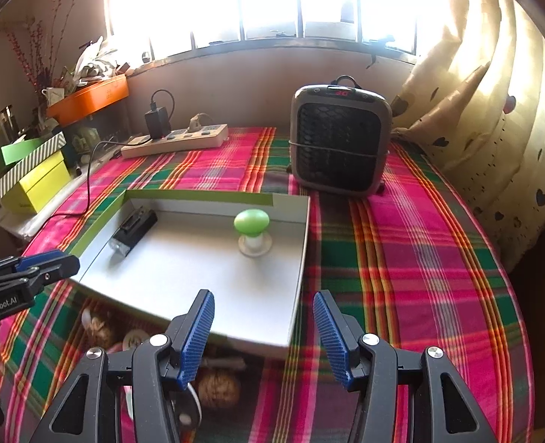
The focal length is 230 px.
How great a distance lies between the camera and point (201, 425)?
4.08 inches

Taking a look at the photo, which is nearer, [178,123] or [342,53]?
[342,53]

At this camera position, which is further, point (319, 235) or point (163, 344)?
point (319, 235)

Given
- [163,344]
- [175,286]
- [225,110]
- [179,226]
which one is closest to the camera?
[163,344]

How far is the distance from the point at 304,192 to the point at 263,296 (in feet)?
0.505

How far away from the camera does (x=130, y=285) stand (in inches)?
7.47

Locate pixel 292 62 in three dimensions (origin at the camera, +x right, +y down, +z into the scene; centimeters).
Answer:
(5.0, -37.2, 44.6)

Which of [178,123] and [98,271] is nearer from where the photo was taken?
[98,271]

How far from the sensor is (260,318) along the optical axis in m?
0.167

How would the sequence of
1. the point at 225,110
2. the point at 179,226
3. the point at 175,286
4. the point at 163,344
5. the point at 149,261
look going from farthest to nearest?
the point at 225,110
the point at 179,226
the point at 149,261
the point at 175,286
the point at 163,344

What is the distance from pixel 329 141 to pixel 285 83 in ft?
1.119

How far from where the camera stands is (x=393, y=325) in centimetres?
15.5

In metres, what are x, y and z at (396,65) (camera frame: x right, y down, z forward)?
(0.289, -0.363, 0.384)

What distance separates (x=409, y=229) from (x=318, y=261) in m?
0.126

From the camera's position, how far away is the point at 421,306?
0.537 feet

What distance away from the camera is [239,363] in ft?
0.431

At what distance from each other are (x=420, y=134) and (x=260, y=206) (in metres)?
0.399

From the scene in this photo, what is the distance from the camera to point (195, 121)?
44.3 centimetres

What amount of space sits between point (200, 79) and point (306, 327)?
60.7 cm

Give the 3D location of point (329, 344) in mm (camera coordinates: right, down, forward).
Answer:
(25, 52, 86)

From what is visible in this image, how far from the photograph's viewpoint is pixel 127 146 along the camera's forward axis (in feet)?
1.475

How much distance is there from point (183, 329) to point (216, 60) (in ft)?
1.984

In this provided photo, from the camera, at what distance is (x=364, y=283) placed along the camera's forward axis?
0.188m
